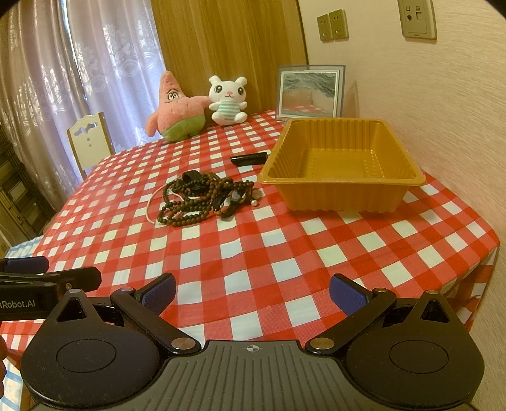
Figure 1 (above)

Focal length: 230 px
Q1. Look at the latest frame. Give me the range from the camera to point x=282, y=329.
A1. 19 cm

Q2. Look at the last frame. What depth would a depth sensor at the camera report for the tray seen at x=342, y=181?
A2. 25 cm

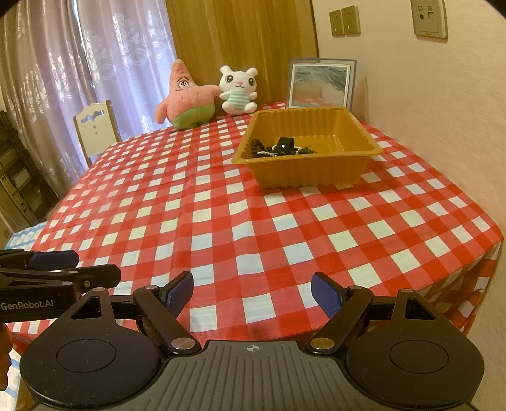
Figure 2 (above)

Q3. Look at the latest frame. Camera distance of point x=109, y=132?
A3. 136 cm

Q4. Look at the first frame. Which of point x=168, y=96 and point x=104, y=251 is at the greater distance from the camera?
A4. point x=168, y=96

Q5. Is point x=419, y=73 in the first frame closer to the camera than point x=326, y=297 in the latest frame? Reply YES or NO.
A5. NO

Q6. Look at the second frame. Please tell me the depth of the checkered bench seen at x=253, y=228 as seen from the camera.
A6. 29 cm

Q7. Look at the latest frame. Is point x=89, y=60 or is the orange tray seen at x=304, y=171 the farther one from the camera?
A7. point x=89, y=60

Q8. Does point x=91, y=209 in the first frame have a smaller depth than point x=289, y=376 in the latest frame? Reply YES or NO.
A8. NO

